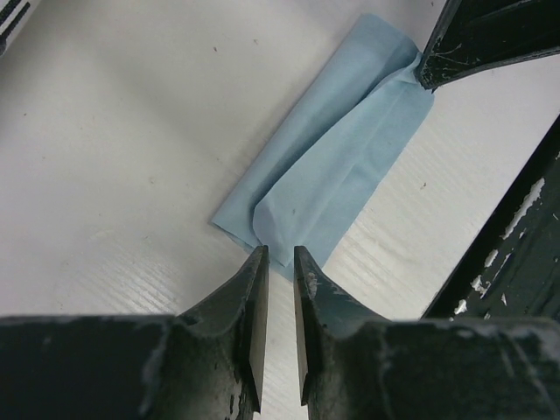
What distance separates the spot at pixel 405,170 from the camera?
about 18.6 centimetres

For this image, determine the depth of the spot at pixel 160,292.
about 15.4 centimetres

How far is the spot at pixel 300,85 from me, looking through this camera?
about 17.4 centimetres

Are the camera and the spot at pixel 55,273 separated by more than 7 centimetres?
yes

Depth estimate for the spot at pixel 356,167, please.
about 17.8 centimetres

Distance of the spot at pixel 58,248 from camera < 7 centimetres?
no

